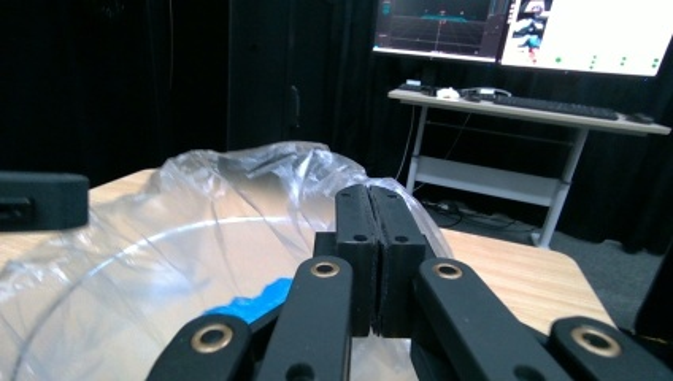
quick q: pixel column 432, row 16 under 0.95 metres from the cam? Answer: no
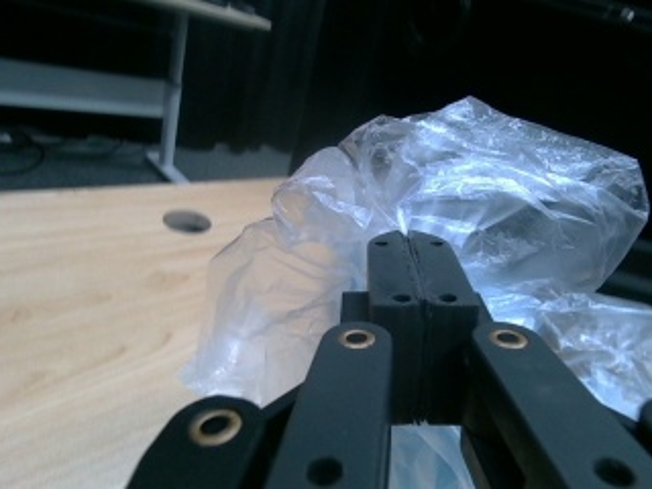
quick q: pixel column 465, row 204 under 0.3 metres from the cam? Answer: yes
